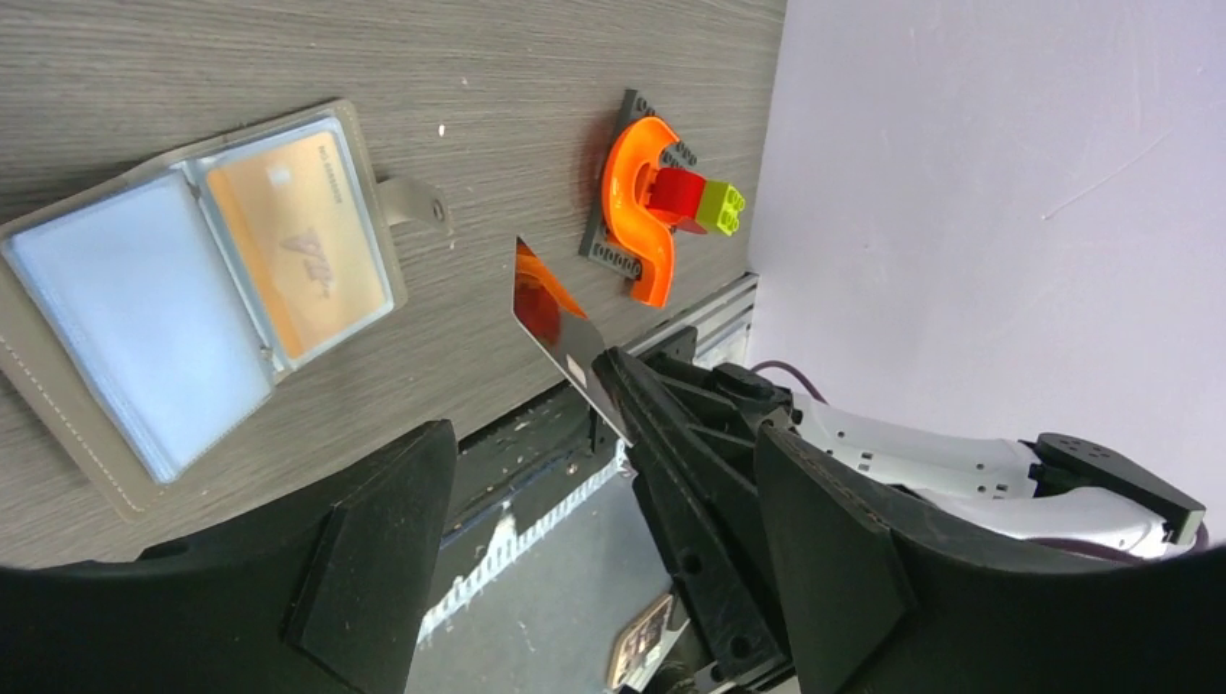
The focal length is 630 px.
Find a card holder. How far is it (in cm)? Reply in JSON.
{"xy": [210, 268], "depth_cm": 22.9}
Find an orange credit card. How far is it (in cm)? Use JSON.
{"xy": [282, 191], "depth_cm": 24.7}
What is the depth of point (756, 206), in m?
0.81
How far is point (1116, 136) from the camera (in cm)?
59.3
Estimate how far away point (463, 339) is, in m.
0.38
